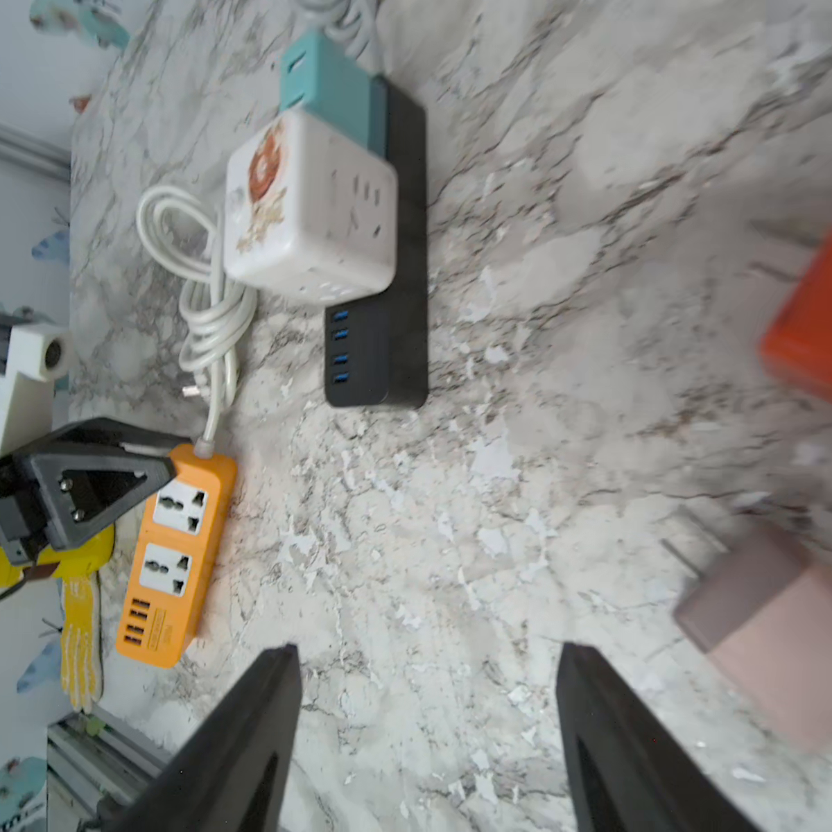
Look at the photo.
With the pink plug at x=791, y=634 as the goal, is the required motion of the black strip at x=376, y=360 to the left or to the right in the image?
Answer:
right
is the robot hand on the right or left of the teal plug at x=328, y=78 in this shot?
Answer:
right
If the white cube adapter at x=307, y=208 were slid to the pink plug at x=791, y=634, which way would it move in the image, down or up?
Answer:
down
